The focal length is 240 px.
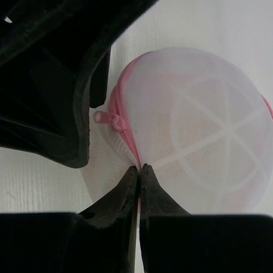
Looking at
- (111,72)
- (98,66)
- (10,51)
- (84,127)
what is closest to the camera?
(10,51)

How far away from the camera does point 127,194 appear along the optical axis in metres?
0.096

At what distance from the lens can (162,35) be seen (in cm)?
28.5

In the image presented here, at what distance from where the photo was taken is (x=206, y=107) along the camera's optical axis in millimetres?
168

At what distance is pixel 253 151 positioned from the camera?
175 mm

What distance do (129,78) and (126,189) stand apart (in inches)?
3.28

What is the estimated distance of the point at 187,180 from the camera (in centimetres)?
15.8

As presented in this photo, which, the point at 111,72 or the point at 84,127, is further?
the point at 111,72

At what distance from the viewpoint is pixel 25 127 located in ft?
0.379

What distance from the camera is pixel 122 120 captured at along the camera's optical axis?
0.144 meters

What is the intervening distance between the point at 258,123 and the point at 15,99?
165 mm

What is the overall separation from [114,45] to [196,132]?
16.7 cm

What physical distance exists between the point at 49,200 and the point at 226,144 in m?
0.203

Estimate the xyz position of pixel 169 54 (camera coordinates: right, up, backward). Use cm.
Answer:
(2.4, 6.0, -17.1)

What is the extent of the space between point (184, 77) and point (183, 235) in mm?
151

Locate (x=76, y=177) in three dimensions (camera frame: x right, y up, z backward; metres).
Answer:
(-0.068, -0.047, -0.273)

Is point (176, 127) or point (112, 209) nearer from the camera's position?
point (112, 209)

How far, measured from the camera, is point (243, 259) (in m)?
0.029

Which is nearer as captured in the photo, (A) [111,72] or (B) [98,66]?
(B) [98,66]

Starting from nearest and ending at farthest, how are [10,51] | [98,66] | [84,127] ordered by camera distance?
[10,51] → [84,127] → [98,66]

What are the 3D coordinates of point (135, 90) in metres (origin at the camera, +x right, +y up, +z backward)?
(-0.001, 0.030, -0.155)

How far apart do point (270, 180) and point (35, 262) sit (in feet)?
1.152

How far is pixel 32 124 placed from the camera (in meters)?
0.105
